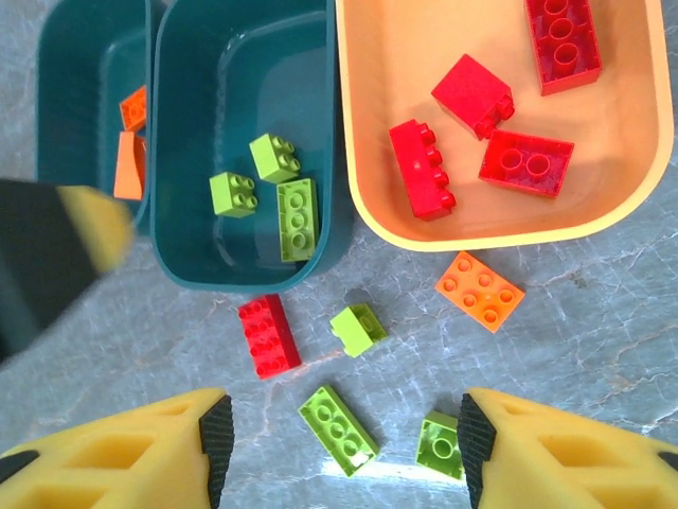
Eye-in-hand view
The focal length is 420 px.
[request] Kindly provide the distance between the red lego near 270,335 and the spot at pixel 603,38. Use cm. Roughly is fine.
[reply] Around 30cm, point to point.
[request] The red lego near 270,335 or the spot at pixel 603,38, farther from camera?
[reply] Probably the red lego near 270,335.
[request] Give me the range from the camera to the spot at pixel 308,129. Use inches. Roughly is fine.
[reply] About 14in.
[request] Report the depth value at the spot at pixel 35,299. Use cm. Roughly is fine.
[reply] About 14cm from the camera.
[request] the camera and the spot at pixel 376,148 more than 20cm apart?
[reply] Yes
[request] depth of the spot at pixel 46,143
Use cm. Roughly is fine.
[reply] 41cm or so.
